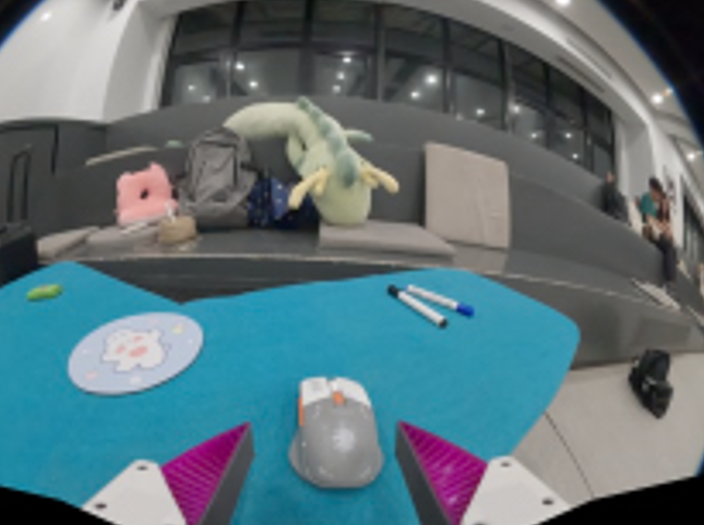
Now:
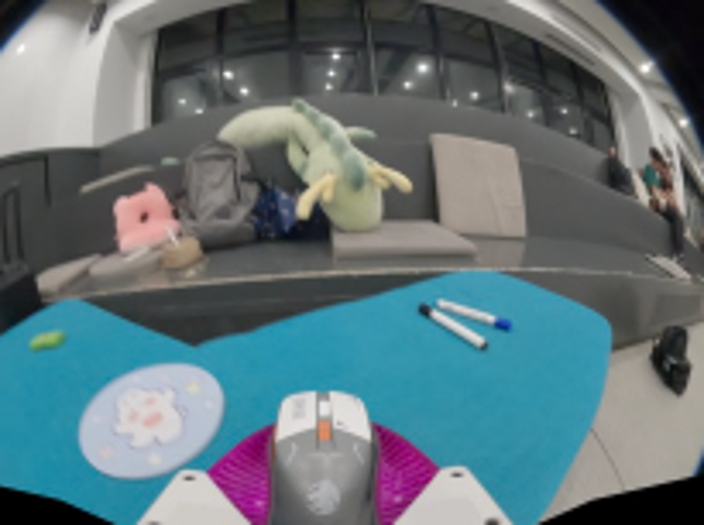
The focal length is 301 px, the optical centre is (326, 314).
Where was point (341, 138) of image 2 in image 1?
[338, 138]
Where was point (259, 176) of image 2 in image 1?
[257, 166]
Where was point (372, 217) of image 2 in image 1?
[359, 214]
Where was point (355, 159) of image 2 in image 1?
[348, 158]
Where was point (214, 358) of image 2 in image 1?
[199, 312]
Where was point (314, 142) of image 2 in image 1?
[313, 139]
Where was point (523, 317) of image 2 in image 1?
[488, 309]
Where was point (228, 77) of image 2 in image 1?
[239, 69]
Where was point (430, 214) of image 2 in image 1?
[417, 218]
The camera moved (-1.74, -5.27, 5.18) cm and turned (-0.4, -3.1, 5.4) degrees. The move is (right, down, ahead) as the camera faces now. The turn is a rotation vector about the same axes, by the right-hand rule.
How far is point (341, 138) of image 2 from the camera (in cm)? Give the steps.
In image 1: (338, 138)
Lens distortion: too large to triangulate
Depth by eye ≈ 91.4 cm
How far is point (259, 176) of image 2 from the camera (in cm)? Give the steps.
In image 1: (257, 166)
Lens distortion: too large to triangulate
Depth by eye ≈ 114.3 cm
